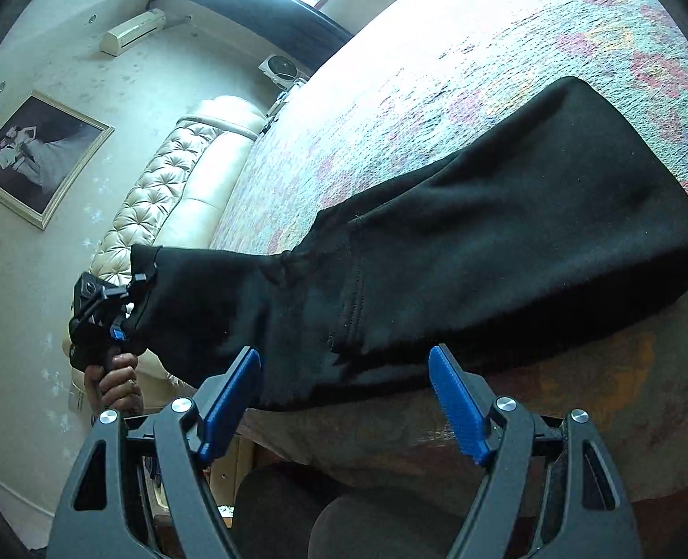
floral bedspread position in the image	(435, 84)
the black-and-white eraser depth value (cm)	Not visible.
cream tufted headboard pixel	(164, 187)
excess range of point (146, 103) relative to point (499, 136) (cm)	126
